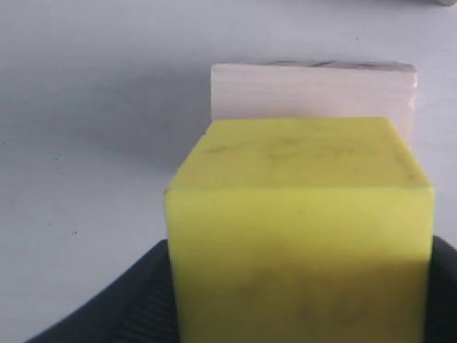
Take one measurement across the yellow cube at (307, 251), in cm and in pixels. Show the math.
True size ≈ 5.4 cm
Opposite edges: (170, 251), (430, 251)
Apparent size = 430 − 170 = 260 px
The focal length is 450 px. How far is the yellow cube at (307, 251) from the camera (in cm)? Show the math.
Depth = focal length × true size / apparent size = 450 × 5.4 / 260 = 9.3 cm
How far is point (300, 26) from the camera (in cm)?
25.2
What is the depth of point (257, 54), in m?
0.26
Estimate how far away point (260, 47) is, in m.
0.26
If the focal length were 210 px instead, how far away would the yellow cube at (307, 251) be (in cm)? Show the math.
Depth = focal length × true size / apparent size = 210 × 5.4 / 260 = 4.4 cm
